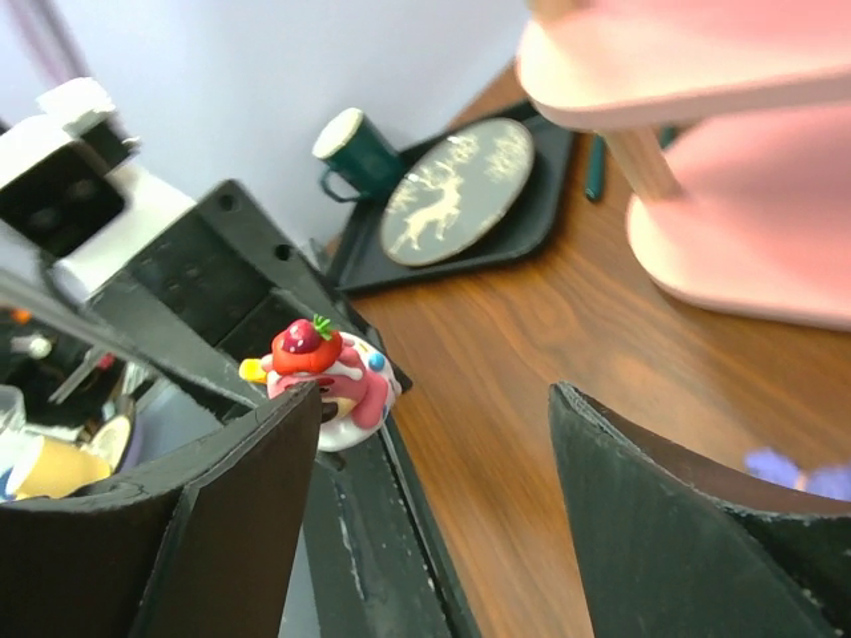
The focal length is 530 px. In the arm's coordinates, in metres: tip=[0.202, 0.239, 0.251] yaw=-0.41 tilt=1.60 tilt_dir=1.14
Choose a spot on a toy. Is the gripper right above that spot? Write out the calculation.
Toy: pixel (353, 375)
Spot straight below the gripper: (684, 584)
Error right in the image ≈ -0.020 m
Error up in the image ≈ 0.006 m
Image right, in the arm's axes = (cos(yaw), sin(yaw)) = (cos(-0.41), sin(-0.41)) = (0.917, -0.399)
Image up, in the arm's axes = (-sin(yaw), cos(yaw)) = (0.399, 0.917)
Move = error right × image right + error up × image up = -0.020 × (0.917, -0.399) + 0.006 × (0.399, 0.917) = (-0.016, 0.013) m
New position = tip + move = (0.202, 0.239) + (-0.016, 0.013) = (0.186, 0.252) m
Length of the move = √((-0.016)² + 0.013²) = 0.021 m
Lined up (within 0.02 m)? 0.021 ≥ 0.02, so no
